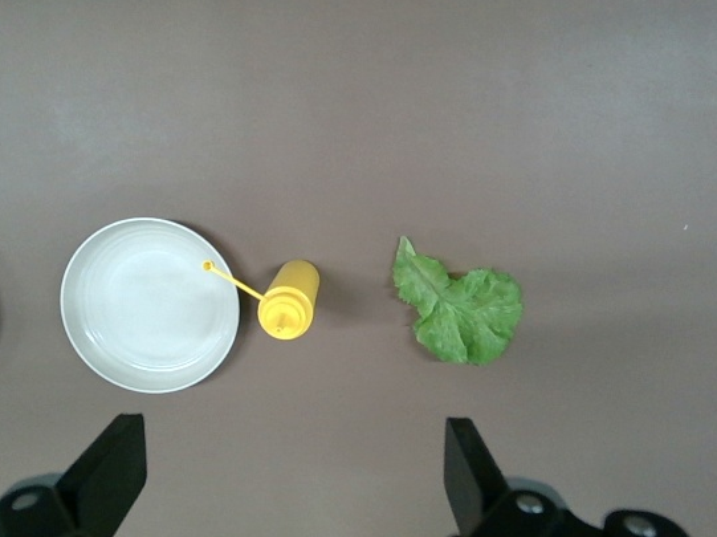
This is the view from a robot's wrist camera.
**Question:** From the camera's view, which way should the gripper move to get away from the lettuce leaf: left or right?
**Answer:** Left.

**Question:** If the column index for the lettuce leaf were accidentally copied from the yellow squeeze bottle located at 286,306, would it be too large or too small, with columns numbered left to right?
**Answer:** Too small.

